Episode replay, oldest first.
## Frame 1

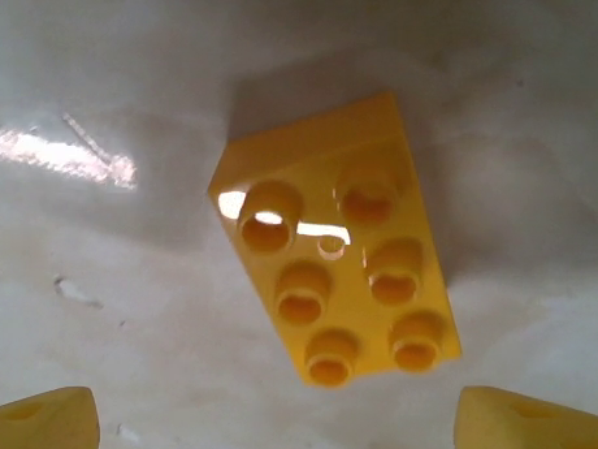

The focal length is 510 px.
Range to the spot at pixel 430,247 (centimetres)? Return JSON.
{"value_cm": 8.3}
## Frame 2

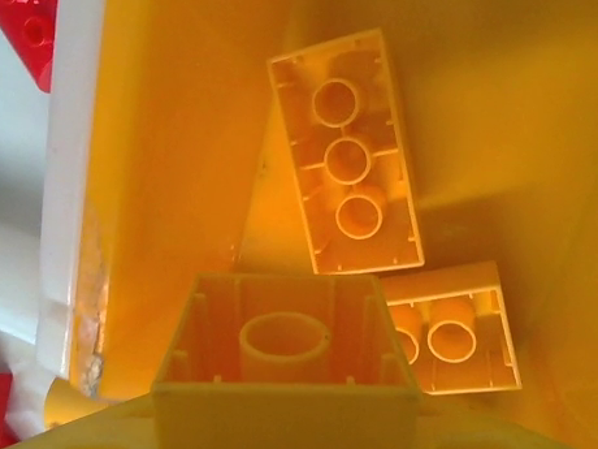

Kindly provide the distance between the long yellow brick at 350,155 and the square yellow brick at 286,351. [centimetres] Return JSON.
{"value_cm": 7.2}
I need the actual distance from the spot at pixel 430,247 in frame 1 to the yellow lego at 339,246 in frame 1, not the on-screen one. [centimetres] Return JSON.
{"value_cm": 1.5}
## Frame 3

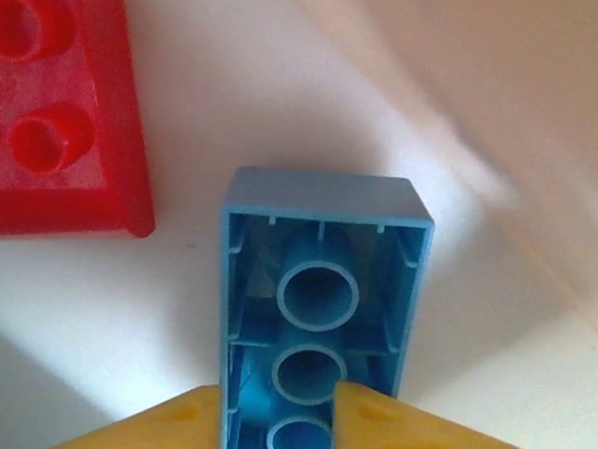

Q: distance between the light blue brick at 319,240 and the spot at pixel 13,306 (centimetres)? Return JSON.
{"value_cm": 7.4}
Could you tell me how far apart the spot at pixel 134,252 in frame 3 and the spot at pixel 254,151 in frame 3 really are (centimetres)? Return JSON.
{"value_cm": 3.4}
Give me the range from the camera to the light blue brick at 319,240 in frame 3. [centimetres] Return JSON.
{"value_cm": 8.3}
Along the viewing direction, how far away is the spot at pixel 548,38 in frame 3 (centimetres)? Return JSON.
{"value_cm": 8.9}
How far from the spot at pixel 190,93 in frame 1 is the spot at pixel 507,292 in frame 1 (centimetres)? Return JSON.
{"value_cm": 7.7}
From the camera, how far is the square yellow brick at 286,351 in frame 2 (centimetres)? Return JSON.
{"value_cm": 8.1}
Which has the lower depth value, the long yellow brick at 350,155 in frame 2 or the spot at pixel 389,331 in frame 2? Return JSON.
{"value": "spot at pixel 389,331 in frame 2"}
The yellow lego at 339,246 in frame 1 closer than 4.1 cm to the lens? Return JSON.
{"value": false}
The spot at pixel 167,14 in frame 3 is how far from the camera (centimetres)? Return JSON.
{"value_cm": 8.7}
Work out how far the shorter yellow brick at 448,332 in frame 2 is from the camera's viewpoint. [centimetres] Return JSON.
{"value_cm": 14.8}
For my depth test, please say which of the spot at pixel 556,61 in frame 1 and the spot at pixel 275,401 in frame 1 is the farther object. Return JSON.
{"value": "spot at pixel 275,401 in frame 1"}
